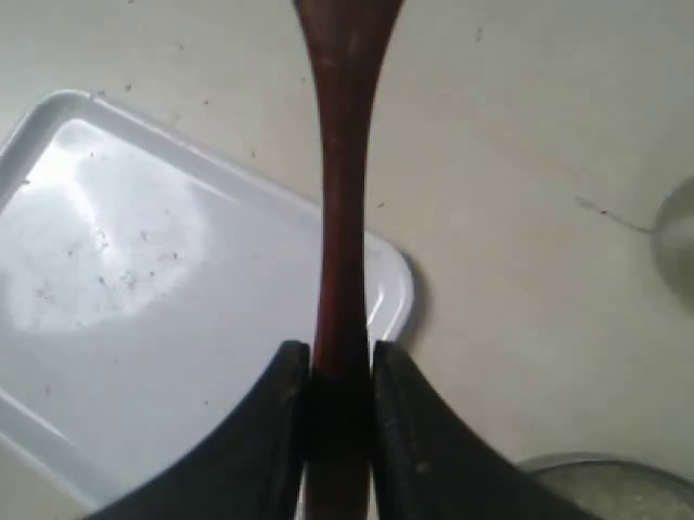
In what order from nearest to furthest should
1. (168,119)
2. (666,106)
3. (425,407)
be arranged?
(425,407) < (666,106) < (168,119)

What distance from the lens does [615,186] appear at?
0.283 meters

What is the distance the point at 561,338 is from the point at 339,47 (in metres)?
0.223

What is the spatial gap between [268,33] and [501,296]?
8.23 inches

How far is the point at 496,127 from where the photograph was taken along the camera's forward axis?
11.76 inches

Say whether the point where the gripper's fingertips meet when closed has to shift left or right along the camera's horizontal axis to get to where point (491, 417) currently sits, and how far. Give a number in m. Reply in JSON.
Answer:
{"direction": "right", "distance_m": 0.073}

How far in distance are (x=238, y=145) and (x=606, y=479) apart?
0.248 meters

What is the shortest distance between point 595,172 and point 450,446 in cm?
24.9

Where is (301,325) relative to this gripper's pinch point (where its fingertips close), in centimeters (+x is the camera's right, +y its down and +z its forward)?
(-2.3, 1.5, 16.8)

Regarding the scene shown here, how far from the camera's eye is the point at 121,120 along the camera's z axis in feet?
1.081

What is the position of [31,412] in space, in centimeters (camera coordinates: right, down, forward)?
(-17.5, 9.7, 30.0)

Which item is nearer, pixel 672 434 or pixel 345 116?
pixel 345 116

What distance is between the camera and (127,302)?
30.6 cm

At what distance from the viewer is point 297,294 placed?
0.293 metres

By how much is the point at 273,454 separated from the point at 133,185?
0.279 metres

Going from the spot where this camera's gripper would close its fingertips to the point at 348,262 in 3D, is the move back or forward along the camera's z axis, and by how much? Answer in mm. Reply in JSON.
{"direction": "back", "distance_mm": 19}

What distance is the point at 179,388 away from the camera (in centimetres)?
29.1

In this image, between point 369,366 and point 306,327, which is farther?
point 306,327

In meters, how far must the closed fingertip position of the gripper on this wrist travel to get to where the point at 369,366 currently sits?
0.018

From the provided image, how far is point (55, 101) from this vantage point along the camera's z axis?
336mm

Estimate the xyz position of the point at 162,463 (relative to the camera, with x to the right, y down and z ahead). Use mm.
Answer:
(-96, 118, 284)

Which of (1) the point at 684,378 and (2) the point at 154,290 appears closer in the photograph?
(1) the point at 684,378

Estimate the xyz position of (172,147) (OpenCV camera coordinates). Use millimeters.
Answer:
(-103, -54, 321)

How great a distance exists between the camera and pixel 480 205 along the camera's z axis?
0.952 feet

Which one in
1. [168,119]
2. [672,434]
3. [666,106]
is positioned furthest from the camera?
[168,119]

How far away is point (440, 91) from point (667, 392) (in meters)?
0.193

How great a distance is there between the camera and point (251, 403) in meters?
0.088
